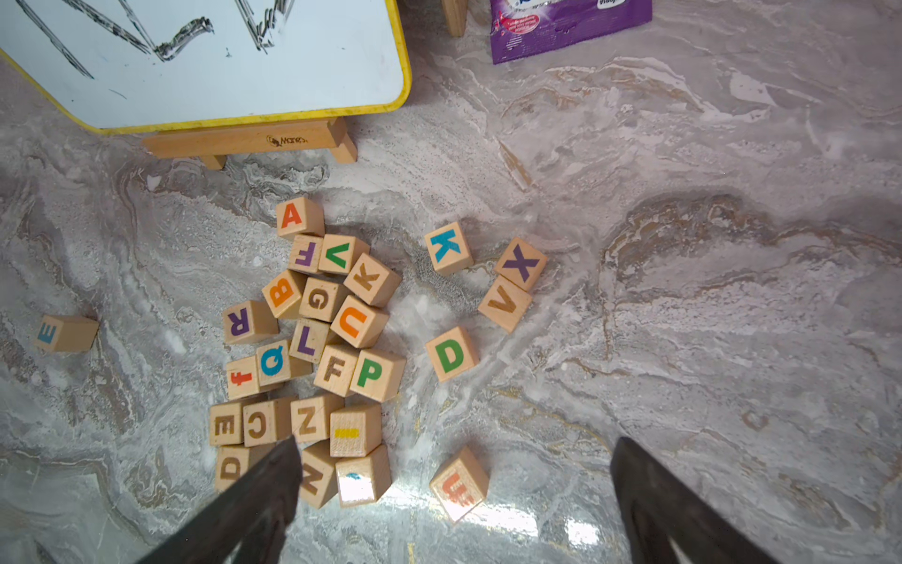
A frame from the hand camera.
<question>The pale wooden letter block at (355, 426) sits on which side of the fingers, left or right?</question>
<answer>Left.</answer>
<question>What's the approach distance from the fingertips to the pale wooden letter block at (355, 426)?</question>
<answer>~10.3 cm.</answer>
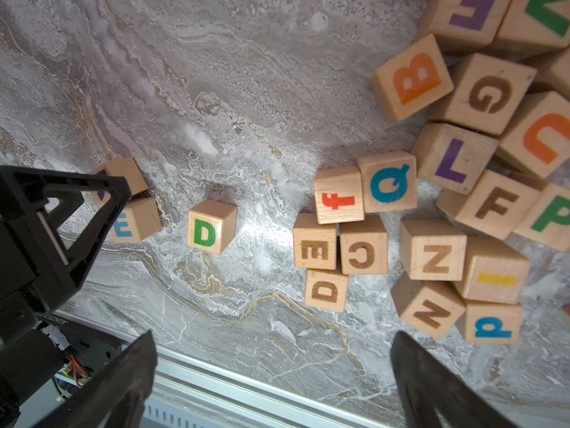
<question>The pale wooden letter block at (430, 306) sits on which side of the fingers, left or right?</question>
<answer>Right.</answer>
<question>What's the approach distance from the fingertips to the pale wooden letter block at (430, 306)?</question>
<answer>~5.5 cm.</answer>
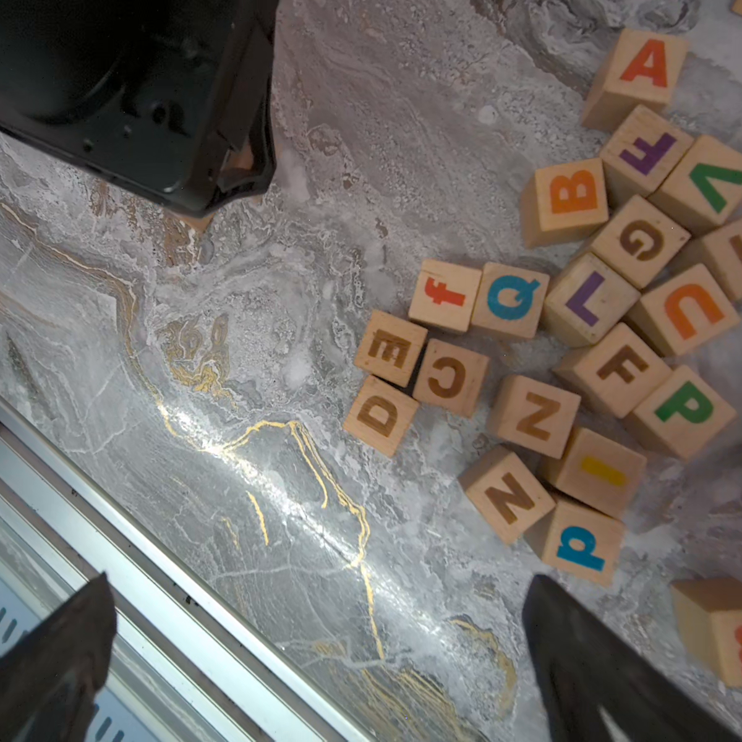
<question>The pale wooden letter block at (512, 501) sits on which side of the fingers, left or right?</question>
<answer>Right.</answer>
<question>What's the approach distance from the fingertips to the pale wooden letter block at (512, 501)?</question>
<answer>~8.9 cm.</answer>
